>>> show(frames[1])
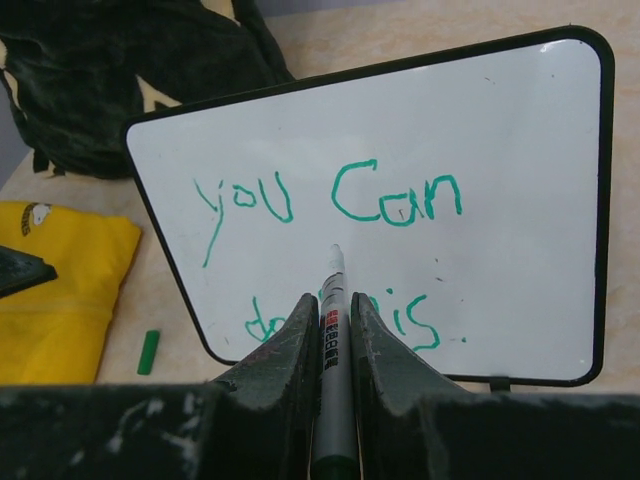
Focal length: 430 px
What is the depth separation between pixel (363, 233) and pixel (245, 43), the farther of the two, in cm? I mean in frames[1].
It's 21.4 centimetres farther away.
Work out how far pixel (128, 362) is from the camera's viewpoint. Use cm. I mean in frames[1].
That's 43.8 centimetres.
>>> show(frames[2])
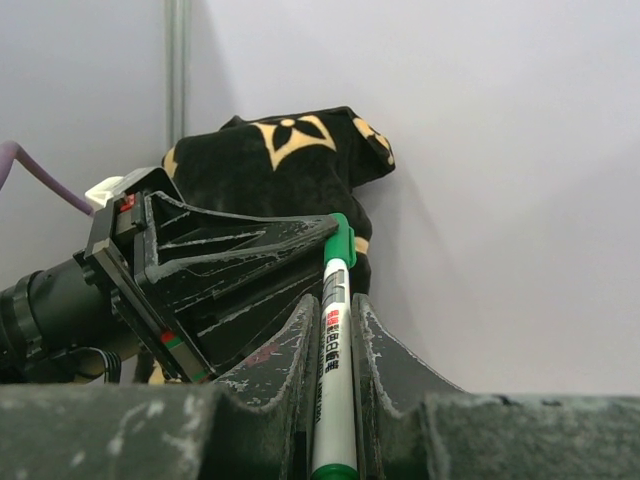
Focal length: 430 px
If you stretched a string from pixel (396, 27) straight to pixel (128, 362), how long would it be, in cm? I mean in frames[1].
~50.7 centimetres
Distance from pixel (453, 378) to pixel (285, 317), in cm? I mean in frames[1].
I'd say 12.8 centimetres.
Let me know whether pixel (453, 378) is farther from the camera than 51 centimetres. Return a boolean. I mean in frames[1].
False
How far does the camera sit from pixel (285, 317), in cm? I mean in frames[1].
Approximately 32.5 centimetres.
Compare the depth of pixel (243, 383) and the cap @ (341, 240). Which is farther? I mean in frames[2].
The cap @ (341, 240) is further away.
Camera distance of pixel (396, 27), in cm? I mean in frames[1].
Estimated at 55.9 centimetres.
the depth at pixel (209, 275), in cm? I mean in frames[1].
Depth: 33.5 centimetres.
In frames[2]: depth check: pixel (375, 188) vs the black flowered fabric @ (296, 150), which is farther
Pixel (375, 188) lies farther out.
